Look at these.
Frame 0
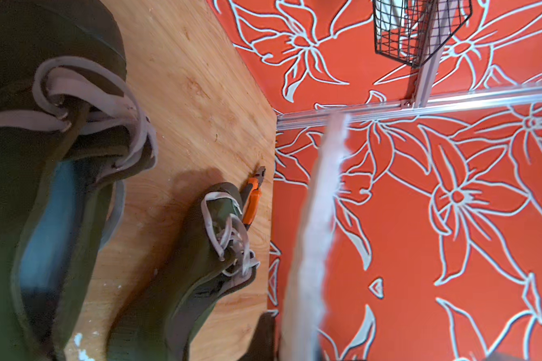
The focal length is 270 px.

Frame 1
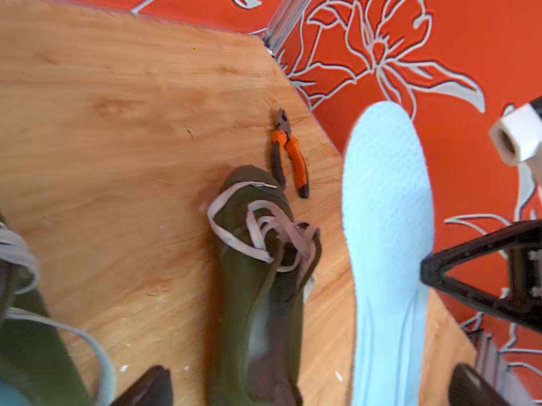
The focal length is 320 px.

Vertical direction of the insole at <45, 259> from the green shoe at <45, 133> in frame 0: down
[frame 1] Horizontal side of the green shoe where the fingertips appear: right
